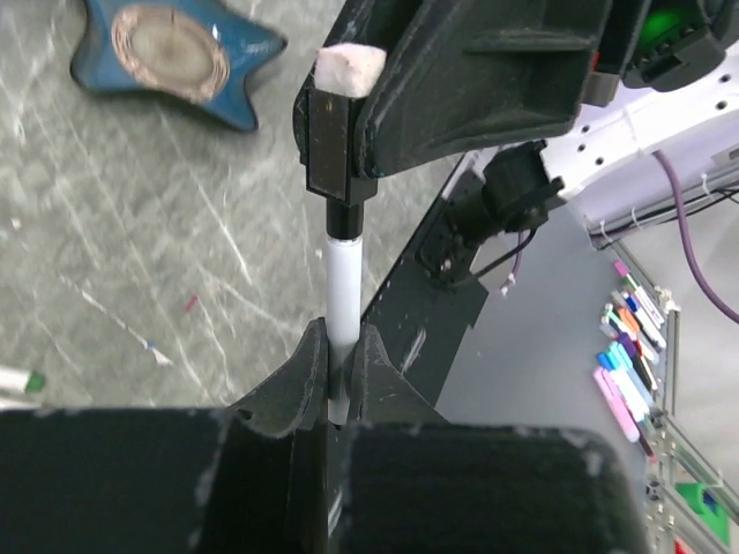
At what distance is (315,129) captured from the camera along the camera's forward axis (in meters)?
0.09

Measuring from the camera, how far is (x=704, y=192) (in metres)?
0.67

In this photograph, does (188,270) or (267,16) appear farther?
(267,16)

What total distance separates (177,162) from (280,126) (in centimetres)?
12.7

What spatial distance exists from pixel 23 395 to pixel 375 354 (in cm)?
28.7

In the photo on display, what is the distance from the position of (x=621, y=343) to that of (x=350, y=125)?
2.498ft

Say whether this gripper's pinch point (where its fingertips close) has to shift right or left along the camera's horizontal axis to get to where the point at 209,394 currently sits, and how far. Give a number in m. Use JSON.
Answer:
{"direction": "left", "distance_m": 0.118}

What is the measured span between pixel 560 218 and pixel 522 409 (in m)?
0.36

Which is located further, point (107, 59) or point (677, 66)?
point (107, 59)

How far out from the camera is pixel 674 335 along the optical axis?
2.853ft

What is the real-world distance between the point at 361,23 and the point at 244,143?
0.38m

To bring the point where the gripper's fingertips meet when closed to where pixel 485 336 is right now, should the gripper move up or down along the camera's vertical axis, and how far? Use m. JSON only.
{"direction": "down", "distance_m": 0.051}

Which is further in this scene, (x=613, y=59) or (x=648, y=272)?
(x=648, y=272)

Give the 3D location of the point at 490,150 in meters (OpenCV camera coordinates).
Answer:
(0.190, -0.201, 0.701)

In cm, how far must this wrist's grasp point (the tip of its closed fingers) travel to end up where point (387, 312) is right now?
33.1

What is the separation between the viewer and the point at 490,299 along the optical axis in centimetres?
58.3

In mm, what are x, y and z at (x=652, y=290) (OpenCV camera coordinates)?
(560, 20, 881)

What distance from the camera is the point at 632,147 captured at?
0.42 meters

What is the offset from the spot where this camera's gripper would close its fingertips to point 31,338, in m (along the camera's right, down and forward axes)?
(-0.220, 0.022, 0.151)

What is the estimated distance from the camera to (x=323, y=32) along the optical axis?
575 millimetres

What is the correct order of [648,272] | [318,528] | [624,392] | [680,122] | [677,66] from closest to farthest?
1. [318,528]
2. [677,66]
3. [680,122]
4. [624,392]
5. [648,272]

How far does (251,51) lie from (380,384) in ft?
1.52

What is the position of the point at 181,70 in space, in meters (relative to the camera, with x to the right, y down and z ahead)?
(-0.177, -0.198, 0.425)

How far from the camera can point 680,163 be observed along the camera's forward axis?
0.69 meters

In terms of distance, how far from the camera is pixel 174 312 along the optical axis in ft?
1.18

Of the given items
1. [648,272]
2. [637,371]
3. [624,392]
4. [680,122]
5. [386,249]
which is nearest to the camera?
[680,122]

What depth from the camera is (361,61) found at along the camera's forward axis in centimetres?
8.3
